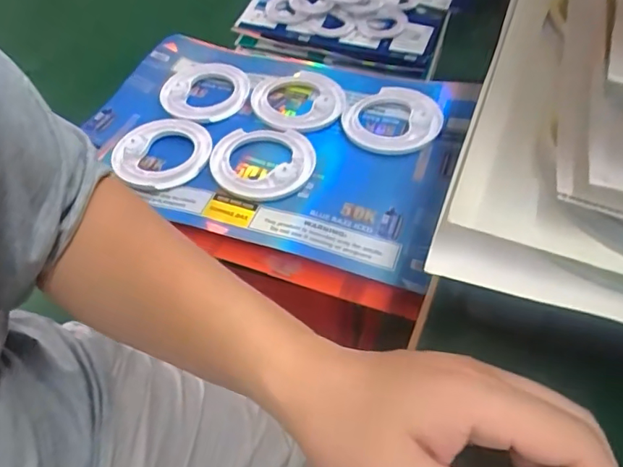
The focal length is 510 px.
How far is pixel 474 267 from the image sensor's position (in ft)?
0.808

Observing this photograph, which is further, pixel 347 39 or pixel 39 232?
pixel 347 39

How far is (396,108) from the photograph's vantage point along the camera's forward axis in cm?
74.2

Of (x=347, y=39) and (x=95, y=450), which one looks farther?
(x=347, y=39)

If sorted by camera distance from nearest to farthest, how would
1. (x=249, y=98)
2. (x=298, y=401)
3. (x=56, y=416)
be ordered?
(x=298, y=401), (x=56, y=416), (x=249, y=98)

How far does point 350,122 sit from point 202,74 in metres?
0.260

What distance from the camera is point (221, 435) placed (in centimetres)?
52.2

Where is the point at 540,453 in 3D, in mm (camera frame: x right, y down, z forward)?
(90, 87, 211)

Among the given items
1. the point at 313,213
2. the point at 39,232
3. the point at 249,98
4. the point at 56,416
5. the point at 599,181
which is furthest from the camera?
the point at 249,98

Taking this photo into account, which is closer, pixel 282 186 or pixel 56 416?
pixel 56 416

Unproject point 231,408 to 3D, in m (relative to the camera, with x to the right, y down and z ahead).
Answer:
(-0.083, 0.181, 0.528)

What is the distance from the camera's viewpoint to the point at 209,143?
70.0cm

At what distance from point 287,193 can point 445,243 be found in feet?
1.331

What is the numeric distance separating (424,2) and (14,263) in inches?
57.92

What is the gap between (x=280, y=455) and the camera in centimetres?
52.3

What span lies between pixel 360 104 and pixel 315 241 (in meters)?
0.257

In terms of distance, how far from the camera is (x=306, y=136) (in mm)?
712

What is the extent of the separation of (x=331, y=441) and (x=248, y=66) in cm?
69.6

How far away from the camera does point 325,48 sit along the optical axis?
140.6cm

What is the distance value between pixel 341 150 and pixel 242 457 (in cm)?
40.6

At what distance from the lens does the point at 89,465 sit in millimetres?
397

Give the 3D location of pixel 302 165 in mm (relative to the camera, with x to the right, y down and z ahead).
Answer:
(-13, -88, 658)

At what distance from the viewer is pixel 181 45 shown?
859 millimetres
